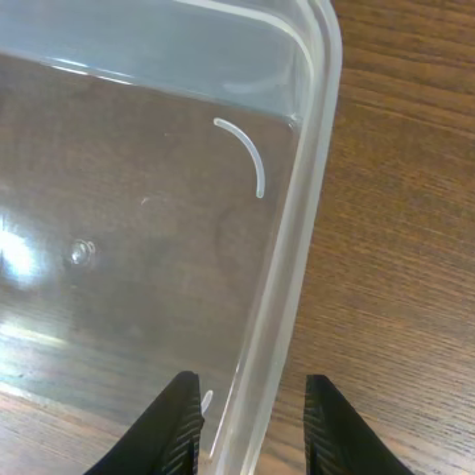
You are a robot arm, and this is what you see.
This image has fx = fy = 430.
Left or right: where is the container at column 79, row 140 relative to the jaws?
left
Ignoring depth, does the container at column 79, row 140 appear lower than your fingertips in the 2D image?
no
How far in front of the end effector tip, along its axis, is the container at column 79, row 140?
roughly 4.9 in
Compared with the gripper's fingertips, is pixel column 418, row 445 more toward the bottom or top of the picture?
bottom
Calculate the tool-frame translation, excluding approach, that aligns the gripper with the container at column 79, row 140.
left by 3.1 in; up by 1.2 in
